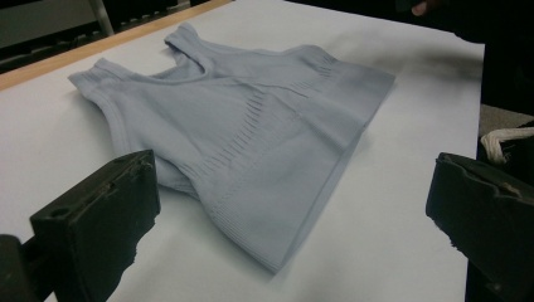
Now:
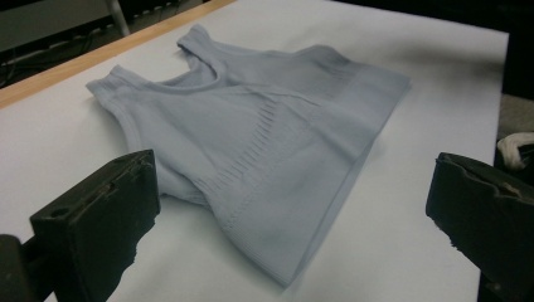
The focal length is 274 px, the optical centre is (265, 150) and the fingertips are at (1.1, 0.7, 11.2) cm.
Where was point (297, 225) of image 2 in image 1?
[286, 213]
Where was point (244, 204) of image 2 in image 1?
[232, 190]
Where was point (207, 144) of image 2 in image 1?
[193, 131]
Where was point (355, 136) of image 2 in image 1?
[343, 127]
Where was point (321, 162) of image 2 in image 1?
[310, 152]
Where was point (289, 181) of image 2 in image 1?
[277, 169]
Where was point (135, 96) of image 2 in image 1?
[120, 86]
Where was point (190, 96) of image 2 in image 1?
[177, 86]
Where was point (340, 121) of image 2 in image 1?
[328, 112]
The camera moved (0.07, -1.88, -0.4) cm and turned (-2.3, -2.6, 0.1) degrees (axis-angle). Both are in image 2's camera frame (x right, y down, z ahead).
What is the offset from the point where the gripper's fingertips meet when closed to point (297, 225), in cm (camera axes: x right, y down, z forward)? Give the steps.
In image 1: (286, 213)
Lens distortion: small
With the camera's turn undone = (286, 213) rotated by (2.3, 2.6, -0.1) degrees = (298, 202)
Parallax in y = 202 - 225 = -23 px
Pixels from centre = 202 - 150 = 52 px
Depth = (focal length * move down - pixels from centre * move ahead) / parallax = (274 * (-1.88) - 52 * (-0.4)) / (-23) = (-515.12 - (-20.8)) / (-23) = -494.32 / (-23) = 21.5 cm
Right of the camera = (x - centre x) * depth / focal length = (297 - 265) * 21.5 / 274 = 2.5 cm
Down from the camera = (y - centre y) * depth / focal length = (225 - 150) * 21.5 / 274 = 5.9 cm
Offset = (right, down, depth) - fingertips = (2.5, 5.9, 21.5) - (1.1, 0.7, 11.2) = (1.4, 5.2, 10.3) cm
Would closing now pinch that exact spot? no
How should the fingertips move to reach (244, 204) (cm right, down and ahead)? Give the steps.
In image 1: (232, 190)
Lens distortion: small
With the camera's turn undone = (232, 190) rotated by (2.3, 2.6, -0.1) degrees = (245, 179)
Parallax in y = 179 - 204 = -25 px
Pixels from centre = 179 - 150 = 29 px
Depth = (focal length * move down - pixels from centre * move ahead) / parallax = (274 * (-1.88) - 29 * (-0.4)) / (-25) = (-515.12 - (-11.6)) / (-25) = -503.52 / (-25) = 20.1 cm
Right of the camera = (x - centre x) * depth / focal length = (244 - 265) * 20.1 / 274 = -1.5 cm
Down from the camera = (y - centre y) * depth / focal length = (204 - 150) * 20.1 / 274 = 4.0 cm
Offset = (right, down, depth) - fingertips = (-1.5, 4.0, 20.1) - (1.1, 0.7, 11.2) = (-2.6, 3.3, 8.9) cm
Would closing now pinch that exact spot? no
